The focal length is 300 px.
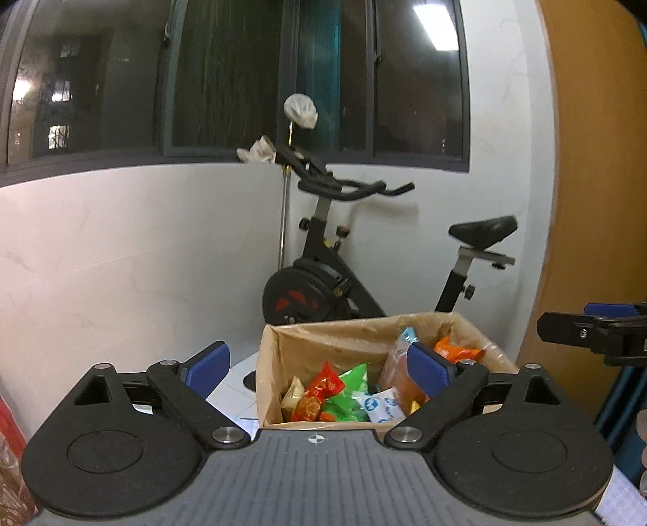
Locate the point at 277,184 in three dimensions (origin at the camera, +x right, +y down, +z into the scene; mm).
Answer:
(-244, -490, 1601)

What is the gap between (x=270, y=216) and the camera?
1594 millimetres

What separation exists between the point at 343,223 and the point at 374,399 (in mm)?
1357

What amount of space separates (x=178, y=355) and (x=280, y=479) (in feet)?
4.229

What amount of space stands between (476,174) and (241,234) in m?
1.132

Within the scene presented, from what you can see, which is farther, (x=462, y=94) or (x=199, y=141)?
(x=199, y=141)

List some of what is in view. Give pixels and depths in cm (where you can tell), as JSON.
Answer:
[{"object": "green packet", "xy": [352, 384], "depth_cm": 35.6}, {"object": "black exercise bike", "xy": [343, 274], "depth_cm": 132.6}, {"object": "orange-brown wooden panel", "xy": [598, 161]}, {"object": "brown cardboard box", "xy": [323, 335], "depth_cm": 42.7}, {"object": "dark window", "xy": [227, 81]}]

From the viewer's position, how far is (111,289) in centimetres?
86.0

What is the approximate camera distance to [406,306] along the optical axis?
146.9cm

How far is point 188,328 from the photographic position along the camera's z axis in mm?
1178

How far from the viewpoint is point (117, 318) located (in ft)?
2.897

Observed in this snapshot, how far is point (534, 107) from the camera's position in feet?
2.769

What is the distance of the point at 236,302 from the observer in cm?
142.6

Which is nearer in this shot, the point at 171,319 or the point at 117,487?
the point at 117,487

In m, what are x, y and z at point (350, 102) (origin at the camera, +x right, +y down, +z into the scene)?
(0.174, -1.008, 1.559)

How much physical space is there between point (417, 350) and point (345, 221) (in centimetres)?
151.8

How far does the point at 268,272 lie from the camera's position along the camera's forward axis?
64.23 inches

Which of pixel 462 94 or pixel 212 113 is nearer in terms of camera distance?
pixel 462 94
